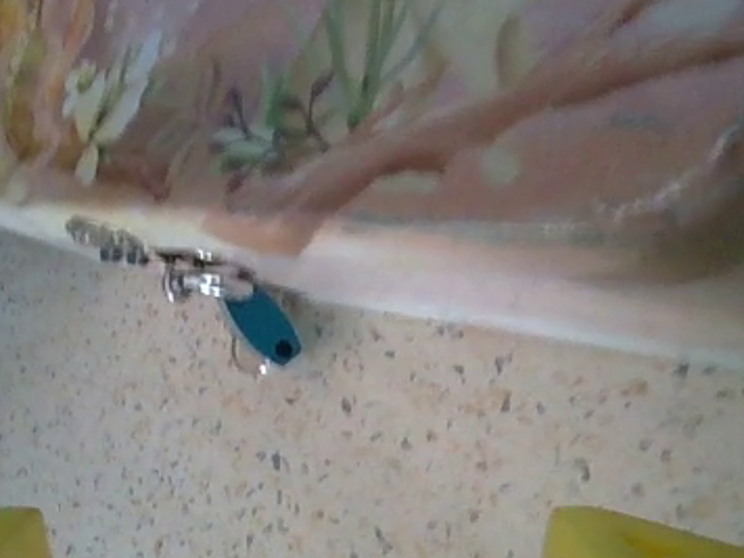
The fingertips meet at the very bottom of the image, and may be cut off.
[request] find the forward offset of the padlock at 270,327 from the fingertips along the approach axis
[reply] roughly 11.4 cm
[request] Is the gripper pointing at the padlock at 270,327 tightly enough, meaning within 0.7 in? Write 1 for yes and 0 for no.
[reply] 0
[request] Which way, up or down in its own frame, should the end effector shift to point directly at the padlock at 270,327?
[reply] down
